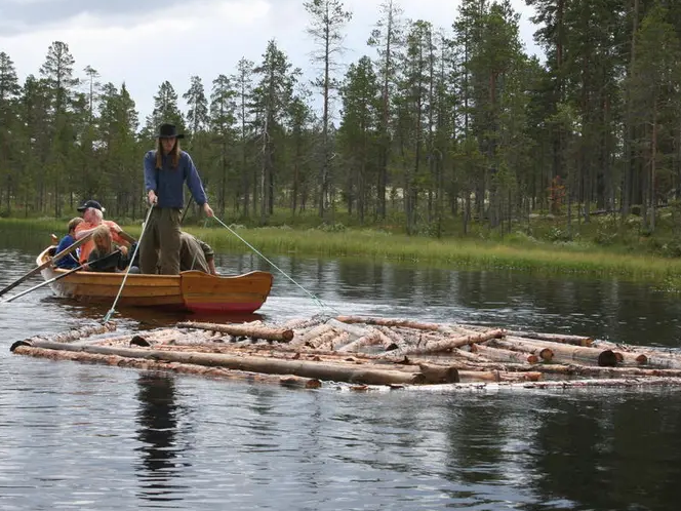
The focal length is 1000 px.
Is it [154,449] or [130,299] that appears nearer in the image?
[154,449]

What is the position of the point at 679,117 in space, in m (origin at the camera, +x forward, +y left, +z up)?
(56.26, -18.89, 7.70)

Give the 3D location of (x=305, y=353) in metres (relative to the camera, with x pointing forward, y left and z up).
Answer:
(14.26, 0.50, -1.39)

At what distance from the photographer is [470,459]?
964 cm

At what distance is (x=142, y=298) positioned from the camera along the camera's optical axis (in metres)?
21.4

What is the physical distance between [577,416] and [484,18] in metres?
53.8

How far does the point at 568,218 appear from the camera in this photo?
59.5m

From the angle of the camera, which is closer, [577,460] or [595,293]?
[577,460]

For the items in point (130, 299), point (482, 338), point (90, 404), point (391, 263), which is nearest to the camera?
point (90, 404)

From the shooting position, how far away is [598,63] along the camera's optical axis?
2558 inches

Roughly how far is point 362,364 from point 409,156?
6196 cm

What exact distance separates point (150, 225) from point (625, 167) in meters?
45.3

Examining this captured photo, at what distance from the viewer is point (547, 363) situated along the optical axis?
1497 cm

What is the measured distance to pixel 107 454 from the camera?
9.36m

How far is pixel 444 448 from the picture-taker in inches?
393

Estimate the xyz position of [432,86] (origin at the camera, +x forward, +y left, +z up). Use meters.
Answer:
(75.34, -6.90, 12.69)

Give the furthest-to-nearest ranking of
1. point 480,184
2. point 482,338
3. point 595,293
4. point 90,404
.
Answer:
point 480,184
point 595,293
point 482,338
point 90,404

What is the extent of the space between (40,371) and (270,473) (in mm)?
5712

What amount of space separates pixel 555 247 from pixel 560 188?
2033 cm

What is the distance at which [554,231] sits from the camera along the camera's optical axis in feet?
193

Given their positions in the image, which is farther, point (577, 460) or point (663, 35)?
point (663, 35)

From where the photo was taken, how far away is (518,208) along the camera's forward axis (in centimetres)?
6915

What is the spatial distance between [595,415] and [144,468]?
5622mm
